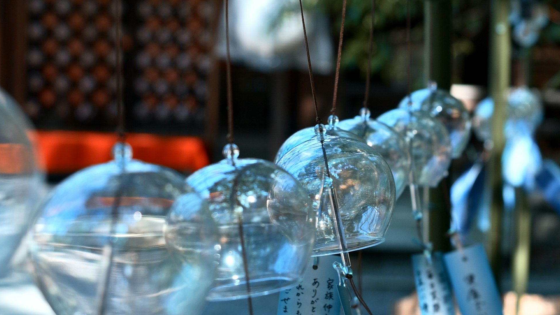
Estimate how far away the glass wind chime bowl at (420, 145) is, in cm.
160.7
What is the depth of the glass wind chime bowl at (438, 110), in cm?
170.0
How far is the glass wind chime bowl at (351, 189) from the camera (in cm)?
123.5
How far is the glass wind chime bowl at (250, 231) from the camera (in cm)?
106.6
